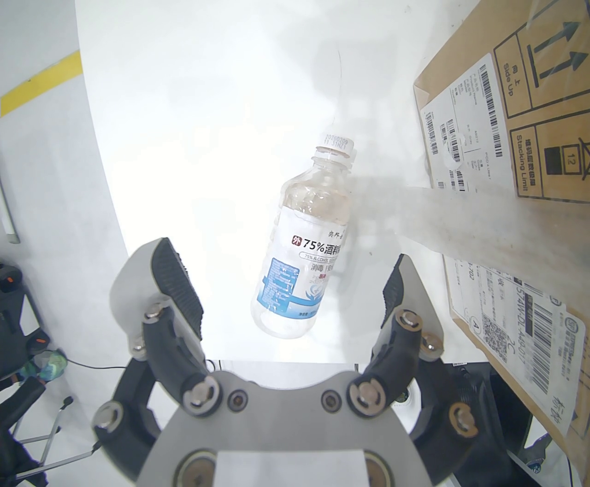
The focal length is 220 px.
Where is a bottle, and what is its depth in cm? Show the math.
Position in the image: (308, 237)
Endpoints: (280, 337), (334, 135)
Size in pixels = sqrt((334 - 280)^2 + (337 - 135)^2) = 209 px
Real size ≈ 17.2 cm
Distance from the camera = focal length * real size / size in pixels = 220 * 17.2 / 209 = 18.1 cm
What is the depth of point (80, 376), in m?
1.331
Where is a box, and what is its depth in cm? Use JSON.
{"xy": [503, 98], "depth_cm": 9.3}
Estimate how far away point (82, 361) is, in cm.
129.0
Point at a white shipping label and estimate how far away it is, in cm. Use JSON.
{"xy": [463, 124], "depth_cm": 13.0}
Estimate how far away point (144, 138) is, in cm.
23.5
